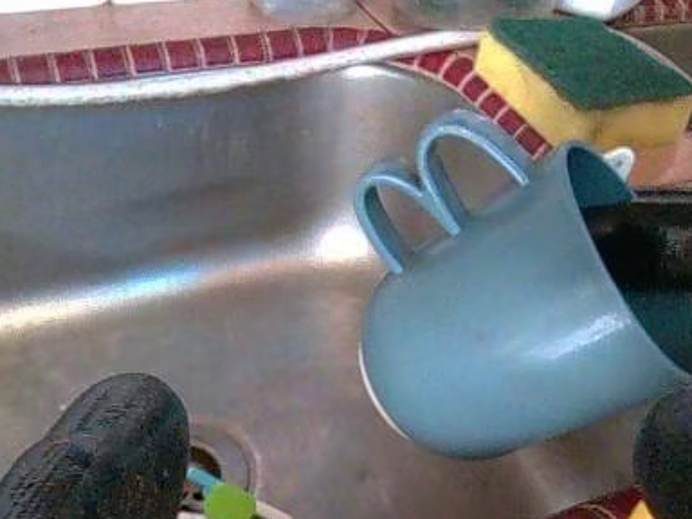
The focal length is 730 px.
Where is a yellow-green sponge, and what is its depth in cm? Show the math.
Location: (579, 81)
Edge pixels: (491, 28), (667, 141)
Apparent size = √((667 − 491)² + (141 − 28)²) = 209 px
Physical size ≈ 10.4 cm
Distance = focal length × physical size / apparent size = 730 × 10.4 / 209 = 36.3 cm
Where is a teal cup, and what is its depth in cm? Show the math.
Location: (503, 341)
Edge pixels: (442, 117), (564, 431)
Apparent size = √((564 − 442)² + (431 − 117)²) = 337 px
Physical size ≈ 10.3 cm
Distance = focal length × physical size / apparent size = 730 × 10.3 / 337 = 22.3 cm
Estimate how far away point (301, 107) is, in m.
0.41
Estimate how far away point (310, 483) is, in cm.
38.4
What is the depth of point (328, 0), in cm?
41.0
